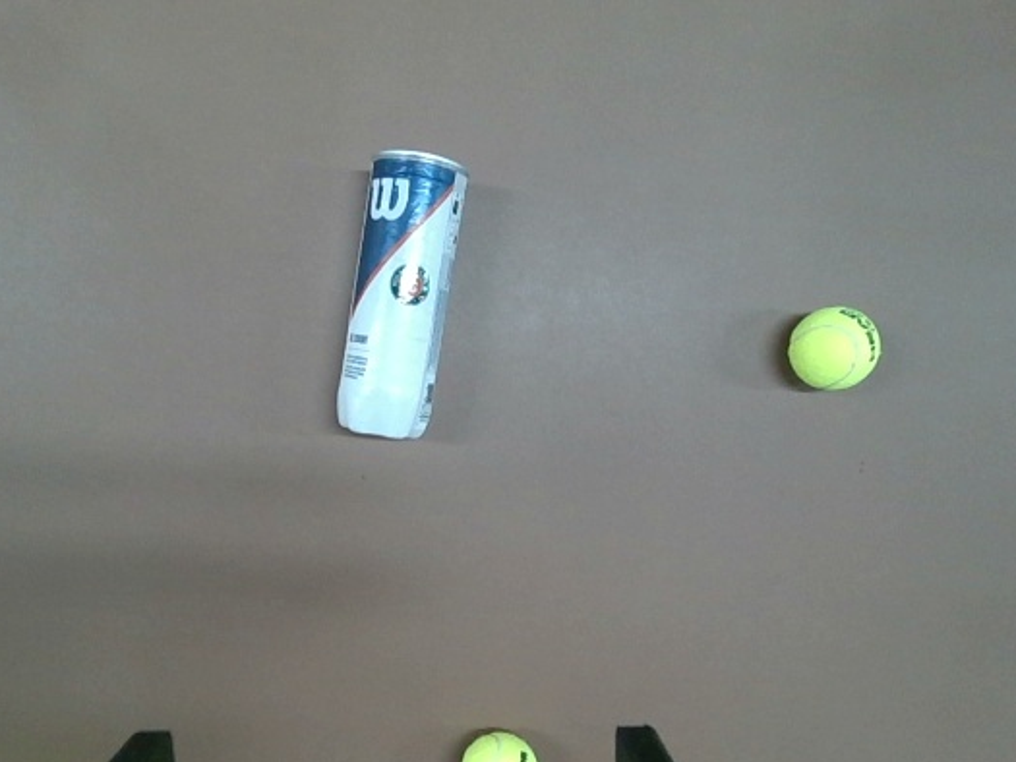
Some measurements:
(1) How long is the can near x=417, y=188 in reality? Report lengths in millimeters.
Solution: 209mm
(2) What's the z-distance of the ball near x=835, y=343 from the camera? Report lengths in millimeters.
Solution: 577mm
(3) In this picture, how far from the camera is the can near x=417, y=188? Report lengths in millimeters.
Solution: 542mm
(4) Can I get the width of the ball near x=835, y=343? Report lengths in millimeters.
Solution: 68mm
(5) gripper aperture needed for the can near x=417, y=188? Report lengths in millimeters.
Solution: 70mm
